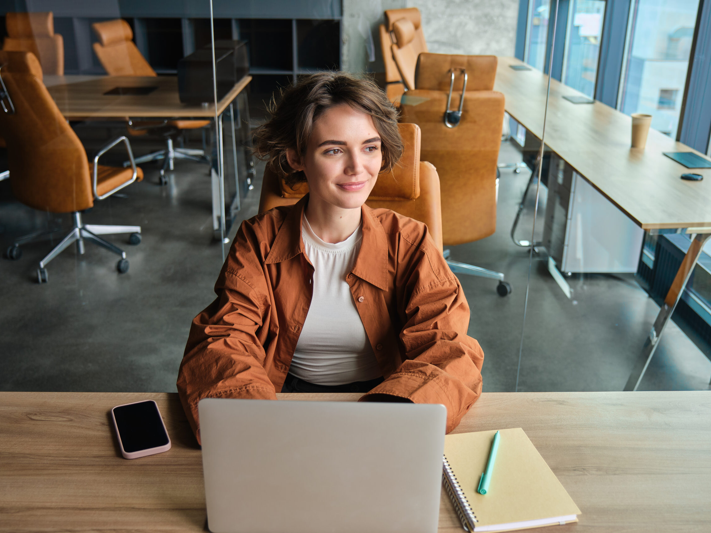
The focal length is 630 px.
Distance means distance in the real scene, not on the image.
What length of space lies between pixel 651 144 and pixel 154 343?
217 cm

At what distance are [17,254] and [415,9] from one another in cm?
194

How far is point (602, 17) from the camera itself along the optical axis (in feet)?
7.63

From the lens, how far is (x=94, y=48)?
2.44 metres

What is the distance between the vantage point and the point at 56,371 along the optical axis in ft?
8.46

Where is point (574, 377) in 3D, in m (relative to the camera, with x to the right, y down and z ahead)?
(0.92, 0.47, 2.64)

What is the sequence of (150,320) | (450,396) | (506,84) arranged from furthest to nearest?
(150,320), (506,84), (450,396)

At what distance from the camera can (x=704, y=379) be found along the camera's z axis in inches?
101

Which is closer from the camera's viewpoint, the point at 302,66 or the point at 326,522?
the point at 326,522

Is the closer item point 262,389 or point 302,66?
point 262,389

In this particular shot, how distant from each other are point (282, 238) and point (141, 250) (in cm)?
153

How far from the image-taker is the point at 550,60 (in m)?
2.27

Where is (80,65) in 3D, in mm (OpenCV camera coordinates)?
(-1088, -795, 2475)

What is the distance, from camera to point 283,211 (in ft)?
4.84

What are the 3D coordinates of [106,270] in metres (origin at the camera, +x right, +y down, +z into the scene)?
(-1.10, 0.02, 2.76)

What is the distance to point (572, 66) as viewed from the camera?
2332 mm

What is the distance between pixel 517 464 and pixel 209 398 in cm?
52

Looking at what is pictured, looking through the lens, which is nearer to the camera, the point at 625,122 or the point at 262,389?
the point at 262,389

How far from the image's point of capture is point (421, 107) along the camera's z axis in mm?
2289

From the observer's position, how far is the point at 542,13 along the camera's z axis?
221 cm

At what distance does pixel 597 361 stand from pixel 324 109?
187 cm

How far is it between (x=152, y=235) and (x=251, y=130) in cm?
67

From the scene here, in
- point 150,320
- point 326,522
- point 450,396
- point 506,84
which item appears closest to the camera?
point 326,522
